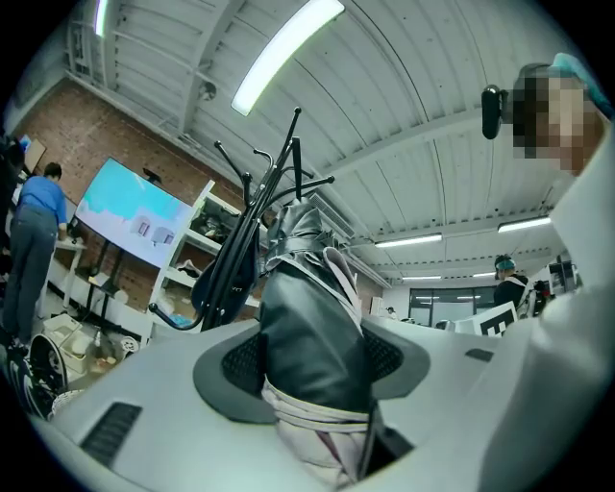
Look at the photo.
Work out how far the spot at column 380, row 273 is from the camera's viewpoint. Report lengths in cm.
483 cm

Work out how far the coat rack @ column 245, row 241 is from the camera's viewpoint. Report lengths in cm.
35 cm

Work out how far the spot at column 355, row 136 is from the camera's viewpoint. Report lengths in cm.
139 cm

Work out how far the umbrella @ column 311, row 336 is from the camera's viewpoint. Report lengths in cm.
8 cm

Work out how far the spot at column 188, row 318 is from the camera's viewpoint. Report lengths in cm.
110 cm

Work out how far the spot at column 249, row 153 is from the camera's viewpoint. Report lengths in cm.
191 cm

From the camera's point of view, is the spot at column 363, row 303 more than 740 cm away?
nope

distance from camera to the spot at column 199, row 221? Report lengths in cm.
126 cm

